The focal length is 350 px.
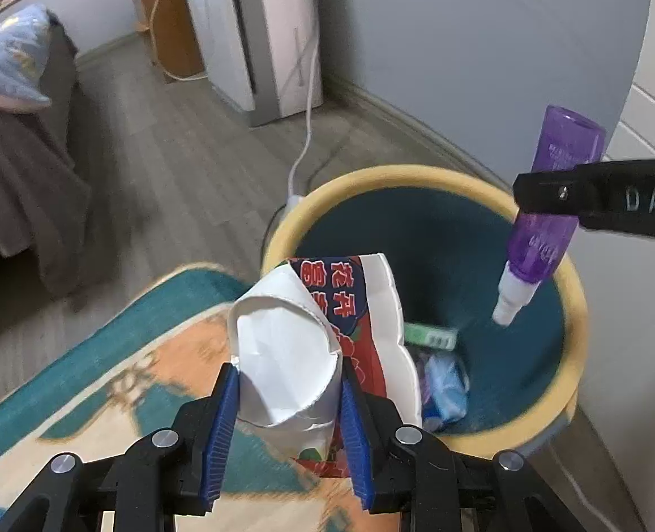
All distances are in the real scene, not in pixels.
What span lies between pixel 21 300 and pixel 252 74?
0.771m

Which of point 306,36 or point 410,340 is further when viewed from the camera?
point 306,36

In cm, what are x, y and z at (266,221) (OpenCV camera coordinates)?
(-11.4, -8.6, 65.1)

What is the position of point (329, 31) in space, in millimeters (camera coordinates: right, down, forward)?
(24, -641, 798)

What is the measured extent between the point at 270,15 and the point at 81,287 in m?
0.744

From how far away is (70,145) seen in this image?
0.964m

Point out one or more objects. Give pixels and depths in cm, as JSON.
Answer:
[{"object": "yellow-rimmed teal bin", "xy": [402, 177], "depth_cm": 31.5}, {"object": "crumpled white paper carton", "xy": [295, 365], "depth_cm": 10.6}, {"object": "bottle", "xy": [548, 227], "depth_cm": 13.8}, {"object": "green box", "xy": [429, 333], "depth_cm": 37.6}]

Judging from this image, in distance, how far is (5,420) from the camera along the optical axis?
182 mm

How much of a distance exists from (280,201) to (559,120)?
0.606 meters

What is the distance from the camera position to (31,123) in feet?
1.525

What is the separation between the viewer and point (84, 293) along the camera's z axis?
557mm

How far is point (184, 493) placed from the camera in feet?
0.180

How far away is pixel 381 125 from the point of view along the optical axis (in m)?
0.834

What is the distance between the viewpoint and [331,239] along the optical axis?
30.8 centimetres

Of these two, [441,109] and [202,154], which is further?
[202,154]

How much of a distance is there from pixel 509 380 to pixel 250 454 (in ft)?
0.812

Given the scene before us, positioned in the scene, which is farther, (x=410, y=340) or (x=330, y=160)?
(x=330, y=160)

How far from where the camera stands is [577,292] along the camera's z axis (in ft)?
0.754
